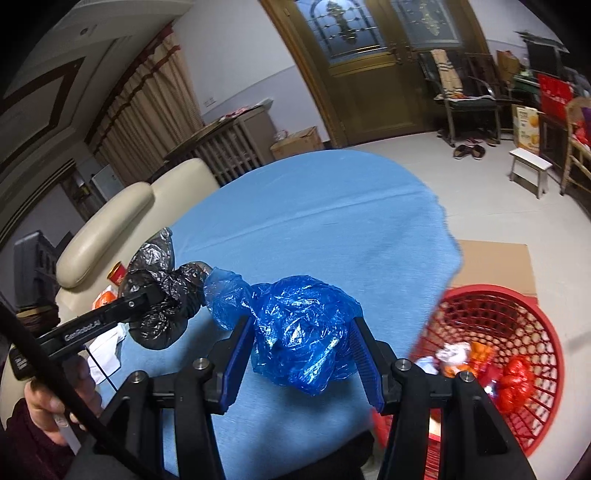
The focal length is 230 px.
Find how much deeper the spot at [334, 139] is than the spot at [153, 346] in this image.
208 cm
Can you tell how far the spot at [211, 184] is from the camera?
102 cm
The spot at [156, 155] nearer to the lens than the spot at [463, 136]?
nope
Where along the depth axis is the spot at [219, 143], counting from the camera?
190 cm
